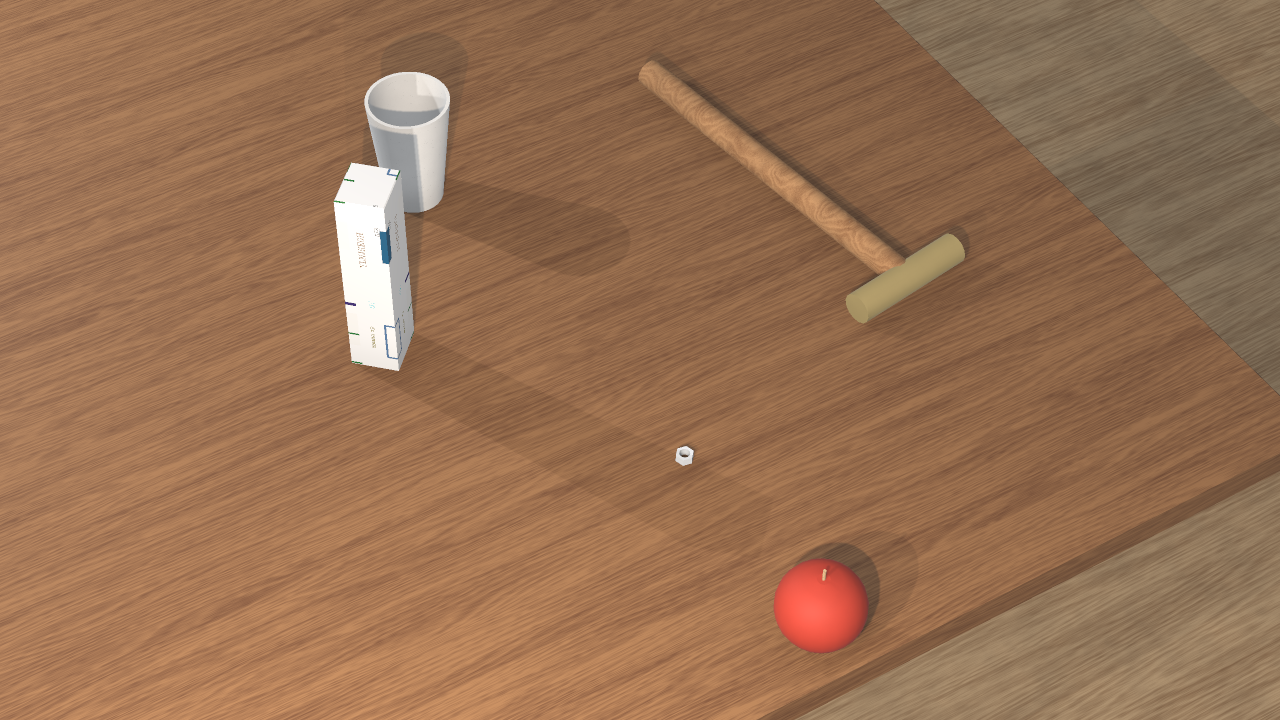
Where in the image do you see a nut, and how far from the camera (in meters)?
(684, 452), 1.936 meters

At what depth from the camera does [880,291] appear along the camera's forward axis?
6.638ft

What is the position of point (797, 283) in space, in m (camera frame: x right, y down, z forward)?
(0.130, -0.063, 2.063)

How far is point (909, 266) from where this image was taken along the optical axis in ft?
6.70

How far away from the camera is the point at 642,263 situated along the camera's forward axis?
6.815 ft

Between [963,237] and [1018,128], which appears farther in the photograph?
[1018,128]

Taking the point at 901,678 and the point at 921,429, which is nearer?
the point at 921,429

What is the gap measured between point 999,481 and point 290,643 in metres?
0.55

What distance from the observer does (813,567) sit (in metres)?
1.79

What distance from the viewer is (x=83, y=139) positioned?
2172 millimetres

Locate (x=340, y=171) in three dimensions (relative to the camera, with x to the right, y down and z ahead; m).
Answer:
(-0.258, -0.162, 2.148)

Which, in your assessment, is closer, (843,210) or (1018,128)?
(843,210)

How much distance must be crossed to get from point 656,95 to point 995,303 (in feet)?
1.21

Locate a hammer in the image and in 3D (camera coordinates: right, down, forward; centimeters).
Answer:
(812, 203), at (14.5, -13.1, 209.4)

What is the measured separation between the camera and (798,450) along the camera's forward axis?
1942mm

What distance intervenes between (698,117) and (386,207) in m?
0.40

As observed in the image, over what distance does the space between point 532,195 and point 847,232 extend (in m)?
0.27

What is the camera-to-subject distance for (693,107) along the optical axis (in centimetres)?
217.3

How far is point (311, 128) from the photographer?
86.00 inches
